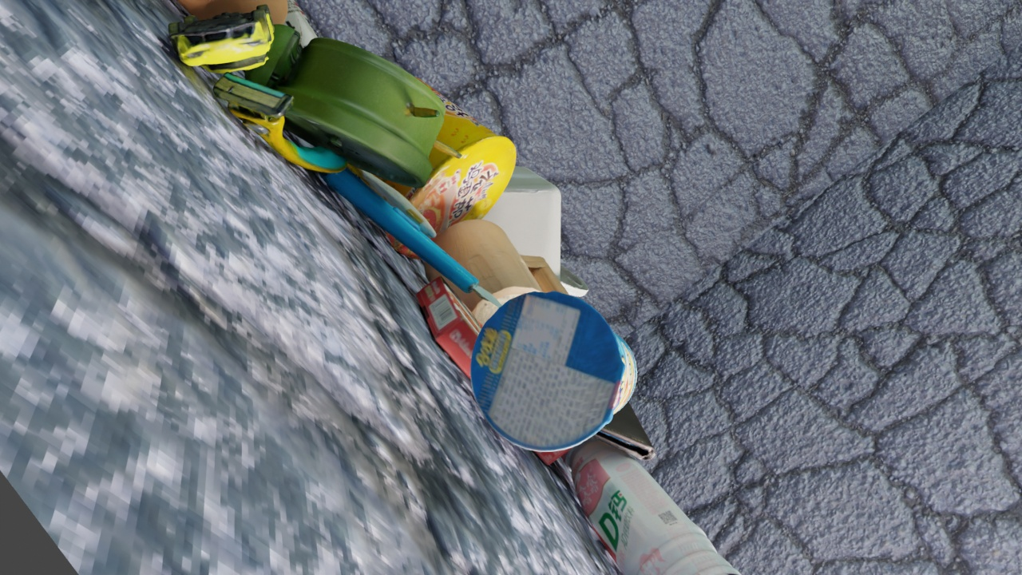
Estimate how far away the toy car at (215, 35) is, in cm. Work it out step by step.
Edge pixels: (172, 46), (274, 30)
Real span across the line of sight ~ 5.6 cm
Span in pixels = sqrt((274 - 172)**2 + (46 - 30)**2) = 103 px
Focal length ~ 730 px
Depth = focal length * real span / span in pixels = 730 * 5.6 / 103 = 39.7 cm
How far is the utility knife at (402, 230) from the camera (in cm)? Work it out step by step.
Edge pixels: (331, 173), (501, 307)
Real span across the line of sight ~ 15.9 cm
Span in pixels = sqrt((501 - 331)**2 + (307 - 173)**2) = 216 px
Depth = focal length * real span / span in pixels = 730 * 15.9 / 216 = 53.7 cm
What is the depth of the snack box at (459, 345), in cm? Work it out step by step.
Edge pixels: (424, 286), (551, 464)
Real span across the line of sight ~ 16.6 cm
Span in pixels = sqrt((551 - 424)**2 + (464 - 286)**2) = 219 px
Depth = focal length * real span / span in pixels = 730 * 16.6 / 219 = 55.3 cm
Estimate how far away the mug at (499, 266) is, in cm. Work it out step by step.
Edge pixels: (453, 292), (540, 257)
Real span across the line of sight ~ 8.3 cm
Span in pixels = sqrt((540 - 453)**2 + (292 - 257)**2) = 94 px
Depth = focal length * real span / span in pixels = 730 * 8.3 / 94 = 64.5 cm
